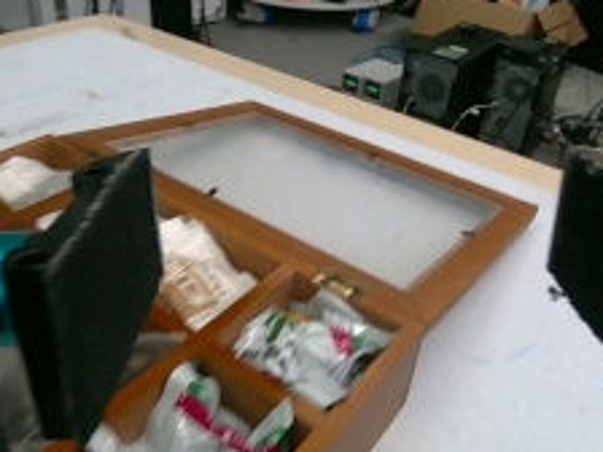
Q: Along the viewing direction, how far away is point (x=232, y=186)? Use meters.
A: 0.420 meters
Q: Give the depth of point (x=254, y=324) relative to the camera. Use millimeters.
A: 244 millimeters
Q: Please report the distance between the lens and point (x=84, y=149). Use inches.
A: 13.9 inches
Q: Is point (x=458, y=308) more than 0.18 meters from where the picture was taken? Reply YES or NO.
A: YES
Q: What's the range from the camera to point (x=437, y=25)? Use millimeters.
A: 2558 millimeters
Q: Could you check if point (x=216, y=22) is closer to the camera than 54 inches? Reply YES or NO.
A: NO
